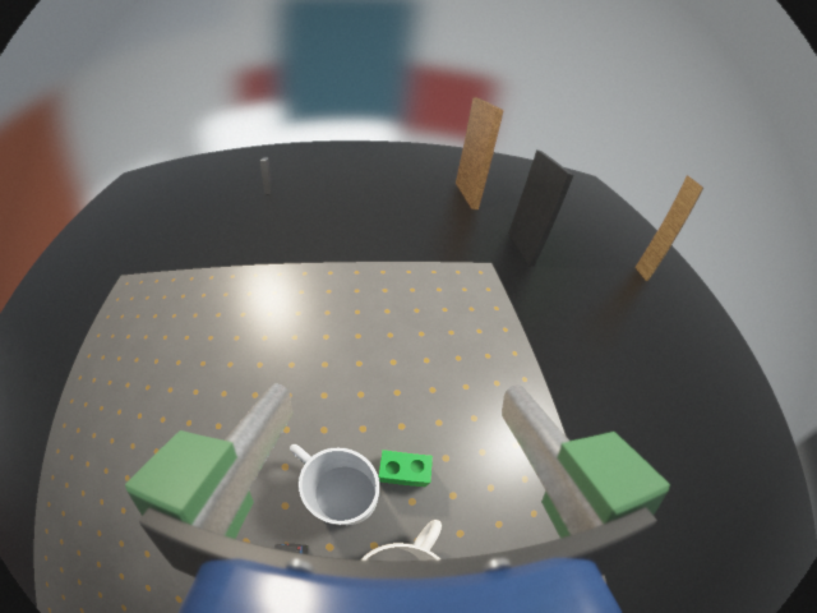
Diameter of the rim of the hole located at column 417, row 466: 17 mm
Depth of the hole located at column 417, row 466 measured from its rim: 8 mm
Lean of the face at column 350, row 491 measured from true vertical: 90°
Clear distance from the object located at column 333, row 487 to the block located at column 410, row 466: 5 mm
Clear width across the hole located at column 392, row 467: 17 mm
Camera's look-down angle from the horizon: 47°
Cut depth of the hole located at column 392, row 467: 11 mm
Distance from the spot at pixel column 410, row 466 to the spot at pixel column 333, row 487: 99 mm
